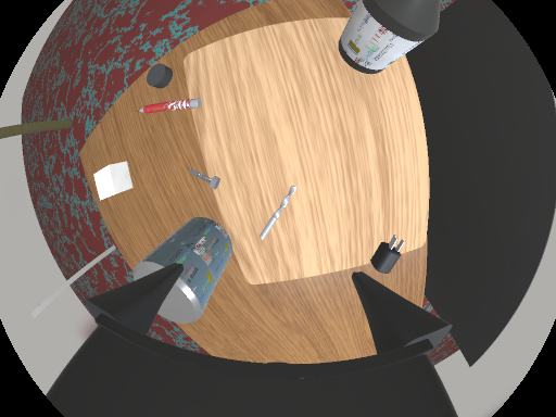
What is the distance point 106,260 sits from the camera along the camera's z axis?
1216 mm

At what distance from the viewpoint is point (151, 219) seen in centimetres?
22.8

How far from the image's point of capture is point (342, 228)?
0.213 m

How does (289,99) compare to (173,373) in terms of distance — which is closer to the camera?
(173,373)

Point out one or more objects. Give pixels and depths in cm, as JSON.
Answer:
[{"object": "bottle", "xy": [378, 40], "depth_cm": 8.9}, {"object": "plug", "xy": [387, 255], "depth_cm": 19.2}, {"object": "marker", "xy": [172, 105], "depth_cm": 16.7}, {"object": "bolt", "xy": [213, 181], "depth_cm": 19.1}, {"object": "block", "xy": [113, 179], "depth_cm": 17.6}, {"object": "can", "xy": [200, 267], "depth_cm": 14.7}]

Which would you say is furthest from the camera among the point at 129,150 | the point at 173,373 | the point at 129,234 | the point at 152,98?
the point at 129,234

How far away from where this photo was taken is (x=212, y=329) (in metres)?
0.300

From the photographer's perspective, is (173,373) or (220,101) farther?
(220,101)

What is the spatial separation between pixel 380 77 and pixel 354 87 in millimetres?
39

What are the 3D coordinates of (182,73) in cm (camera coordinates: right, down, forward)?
(-11.5, -16.4, 16.3)

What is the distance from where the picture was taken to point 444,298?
556 millimetres

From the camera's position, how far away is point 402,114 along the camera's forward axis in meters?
0.164

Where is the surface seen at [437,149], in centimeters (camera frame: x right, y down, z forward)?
(52.2, -19.4, 43.1)

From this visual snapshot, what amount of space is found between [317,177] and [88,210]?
195.7 cm

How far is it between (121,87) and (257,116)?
1.372 m

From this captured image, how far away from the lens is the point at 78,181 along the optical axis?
976 mm

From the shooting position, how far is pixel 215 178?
193mm

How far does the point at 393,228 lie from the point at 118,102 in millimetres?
432
